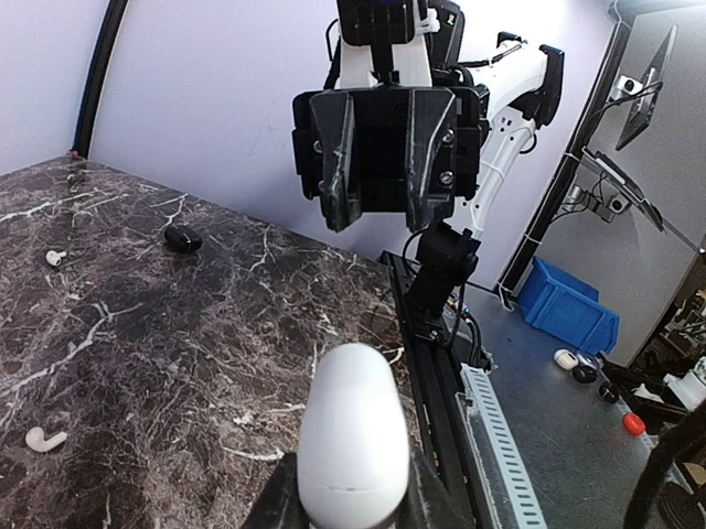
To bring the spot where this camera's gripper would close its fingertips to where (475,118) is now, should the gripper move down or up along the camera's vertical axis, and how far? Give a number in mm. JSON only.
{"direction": "up", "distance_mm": 135}

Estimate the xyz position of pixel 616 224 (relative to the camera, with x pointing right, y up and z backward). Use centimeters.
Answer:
(82.9, 12.7, -94.4)

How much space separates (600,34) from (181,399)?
95.5 cm

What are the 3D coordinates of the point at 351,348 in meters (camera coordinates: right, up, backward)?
(0.002, -0.024, -0.107)

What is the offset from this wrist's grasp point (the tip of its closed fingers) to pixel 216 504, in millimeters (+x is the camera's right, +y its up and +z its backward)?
(-88, -107, -118)

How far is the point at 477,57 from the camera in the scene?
0.617 m

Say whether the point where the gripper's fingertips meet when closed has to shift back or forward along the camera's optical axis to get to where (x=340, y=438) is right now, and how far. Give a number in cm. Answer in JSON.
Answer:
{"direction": "back", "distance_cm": 2.2}

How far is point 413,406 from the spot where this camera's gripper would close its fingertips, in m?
0.314

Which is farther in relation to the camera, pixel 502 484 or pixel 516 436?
pixel 516 436

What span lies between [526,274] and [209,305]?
2.276 feet

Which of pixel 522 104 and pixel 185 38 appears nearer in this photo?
pixel 522 104

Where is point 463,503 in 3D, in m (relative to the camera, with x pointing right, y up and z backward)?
(0.107, -0.212, -0.281)

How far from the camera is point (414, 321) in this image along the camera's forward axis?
0.539 meters

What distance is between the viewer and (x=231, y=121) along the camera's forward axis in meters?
0.687

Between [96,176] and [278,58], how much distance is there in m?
0.405

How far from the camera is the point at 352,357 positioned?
0.336 ft

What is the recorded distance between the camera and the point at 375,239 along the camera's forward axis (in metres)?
0.778

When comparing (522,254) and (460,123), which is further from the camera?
(522,254)

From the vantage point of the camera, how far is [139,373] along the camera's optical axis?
11.10 inches

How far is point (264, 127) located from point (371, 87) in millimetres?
568

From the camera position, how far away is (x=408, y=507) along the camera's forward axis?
0.221 feet

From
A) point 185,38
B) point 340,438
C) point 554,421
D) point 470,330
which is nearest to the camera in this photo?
point 340,438

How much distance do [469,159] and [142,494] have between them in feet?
0.955

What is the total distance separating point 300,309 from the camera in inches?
18.74

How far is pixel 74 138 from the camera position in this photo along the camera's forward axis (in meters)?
0.663

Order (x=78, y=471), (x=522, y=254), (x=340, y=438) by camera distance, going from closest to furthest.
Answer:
(x=340, y=438)
(x=78, y=471)
(x=522, y=254)

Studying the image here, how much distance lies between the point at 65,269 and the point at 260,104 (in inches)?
18.87
